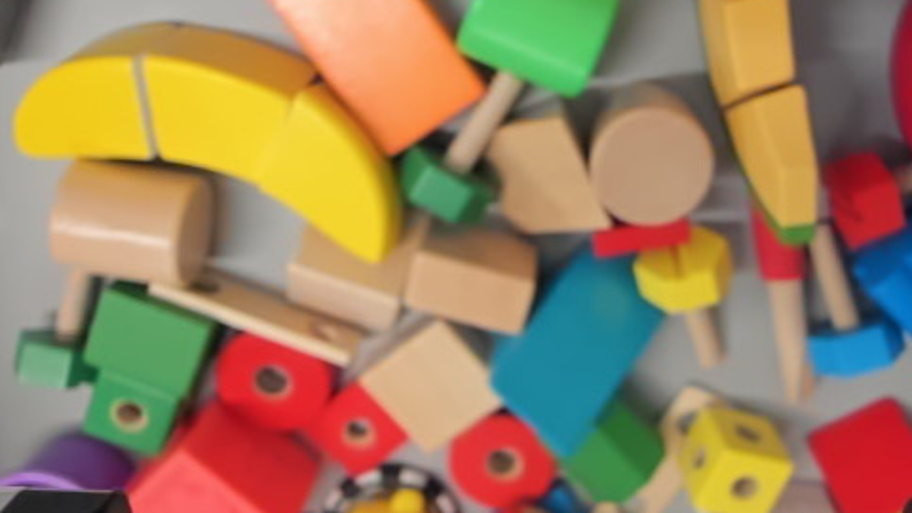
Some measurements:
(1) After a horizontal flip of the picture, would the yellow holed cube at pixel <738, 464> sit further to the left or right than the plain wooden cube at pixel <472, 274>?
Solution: left
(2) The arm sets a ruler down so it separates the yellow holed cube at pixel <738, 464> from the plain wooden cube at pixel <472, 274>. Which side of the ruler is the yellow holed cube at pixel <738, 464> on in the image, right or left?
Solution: right
